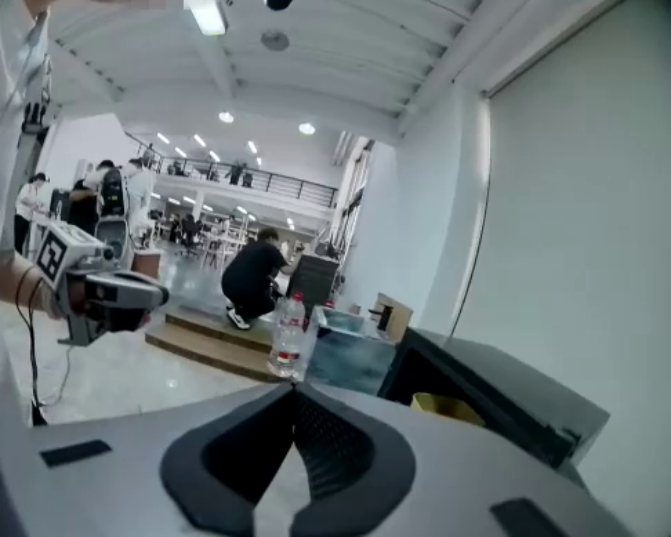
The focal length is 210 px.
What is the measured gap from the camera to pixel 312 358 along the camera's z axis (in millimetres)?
1066

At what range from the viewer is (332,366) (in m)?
1.085

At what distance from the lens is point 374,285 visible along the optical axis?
6.492 feet

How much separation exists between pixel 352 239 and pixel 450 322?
2.322 metres

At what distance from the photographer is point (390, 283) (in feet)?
5.530

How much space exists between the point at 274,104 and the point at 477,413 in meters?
2.814

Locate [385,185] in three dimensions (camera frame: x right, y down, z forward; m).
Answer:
(0.602, -0.966, 2.396)

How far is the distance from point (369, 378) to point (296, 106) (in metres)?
2.627

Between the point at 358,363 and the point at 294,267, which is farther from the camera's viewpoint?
the point at 294,267

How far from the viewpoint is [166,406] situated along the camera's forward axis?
2.910ft

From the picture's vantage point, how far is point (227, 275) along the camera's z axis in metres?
1.957

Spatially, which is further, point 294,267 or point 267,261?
point 294,267

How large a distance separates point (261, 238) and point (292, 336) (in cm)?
129.9

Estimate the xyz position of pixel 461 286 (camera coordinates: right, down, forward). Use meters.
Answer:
(0.755, 0.096, 1.181)

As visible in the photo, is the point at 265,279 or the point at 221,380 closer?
the point at 221,380

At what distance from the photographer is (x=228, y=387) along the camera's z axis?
1.315 meters

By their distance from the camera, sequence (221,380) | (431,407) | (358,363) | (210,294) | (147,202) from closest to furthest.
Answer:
(431,407), (358,363), (221,380), (147,202), (210,294)

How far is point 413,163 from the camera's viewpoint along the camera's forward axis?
69.92 inches

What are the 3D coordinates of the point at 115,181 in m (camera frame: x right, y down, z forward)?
(-1.922, -0.854, 1.190)

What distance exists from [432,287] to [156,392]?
190.5cm

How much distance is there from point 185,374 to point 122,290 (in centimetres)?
163.1

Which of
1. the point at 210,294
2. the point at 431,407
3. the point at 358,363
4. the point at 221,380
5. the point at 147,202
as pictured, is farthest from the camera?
the point at 210,294

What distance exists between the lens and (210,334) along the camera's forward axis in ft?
5.873
